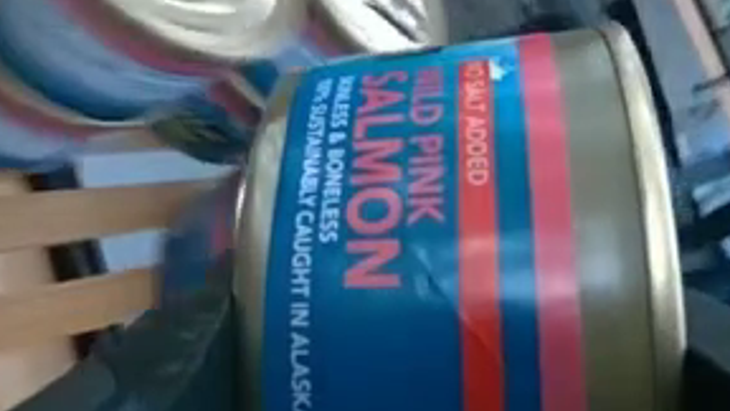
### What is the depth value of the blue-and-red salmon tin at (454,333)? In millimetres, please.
81

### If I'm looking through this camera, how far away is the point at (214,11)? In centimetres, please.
18.8

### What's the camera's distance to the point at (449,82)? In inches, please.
3.8

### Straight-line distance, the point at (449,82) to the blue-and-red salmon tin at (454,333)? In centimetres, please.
3.0

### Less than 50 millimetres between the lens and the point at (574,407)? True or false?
False.

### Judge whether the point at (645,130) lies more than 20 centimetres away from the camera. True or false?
False.

